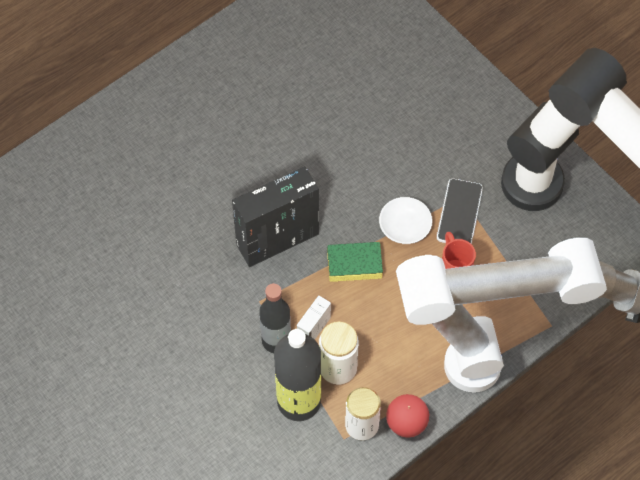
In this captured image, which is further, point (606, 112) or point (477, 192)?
point (477, 192)

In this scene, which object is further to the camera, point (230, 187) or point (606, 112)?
point (230, 187)

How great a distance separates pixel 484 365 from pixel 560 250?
290mm

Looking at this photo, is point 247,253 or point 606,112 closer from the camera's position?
point 606,112

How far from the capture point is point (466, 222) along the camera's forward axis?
11.163 ft

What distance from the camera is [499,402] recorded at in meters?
3.94

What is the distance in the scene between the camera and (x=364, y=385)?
10.634ft

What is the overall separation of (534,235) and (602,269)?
0.39 m

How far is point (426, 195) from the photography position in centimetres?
344.2

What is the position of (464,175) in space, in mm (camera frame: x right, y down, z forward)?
(309, -138, 3465)

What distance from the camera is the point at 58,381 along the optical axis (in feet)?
10.65

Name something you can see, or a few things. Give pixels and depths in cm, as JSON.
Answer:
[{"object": "bowl", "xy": [405, 220], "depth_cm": 341.0}, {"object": "sponge", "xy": [354, 261], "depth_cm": 333.5}]

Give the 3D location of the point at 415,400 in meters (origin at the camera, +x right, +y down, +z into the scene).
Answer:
(0.186, 0.312, 3.149)

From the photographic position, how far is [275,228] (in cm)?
327.4

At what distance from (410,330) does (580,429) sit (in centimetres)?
80.3

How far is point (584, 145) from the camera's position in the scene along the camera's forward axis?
4.28 meters

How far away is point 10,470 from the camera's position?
316.0 cm

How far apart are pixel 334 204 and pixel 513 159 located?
1.289 feet
